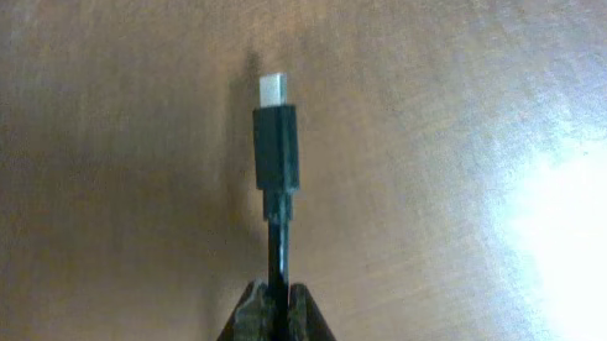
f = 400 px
Query: What is the distance between the camera and the point at <547, 116> (cm)? Reply in plain English.
Result: Looking through the camera, the point at <547, 116> is about 9.9 centimeters away.
Query: Compute the depth of the point at <125, 313> in camera coordinates. (in cm) Reply in plain English.
Result: In camera coordinates, the point at <125, 313> has a depth of 12.3 centimeters.
Query: What distance separates the point at <202, 206> from the camera (cm)? Reply in plain English.
Result: The point at <202, 206> has a depth from the camera of 11.1 centimeters.
Query: What's the depth of the point at <216, 268> in this frame (cm)? Reply in plain English.
Result: The photo places the point at <216, 268> at a depth of 11.6 centimeters.
Query: How far apart, point to point, are the point at <466, 216> and the point at <125, 313> (cm)? Reply in plain English.
Result: Between the point at <466, 216> and the point at <125, 313>, the distance is 10.4 centimeters.
Query: How far is the point at <58, 82> from me, looking through this camera (cm)? Reply in plain English.
Result: The distance from the camera to the point at <58, 82> comes out to 10.3 centimeters.
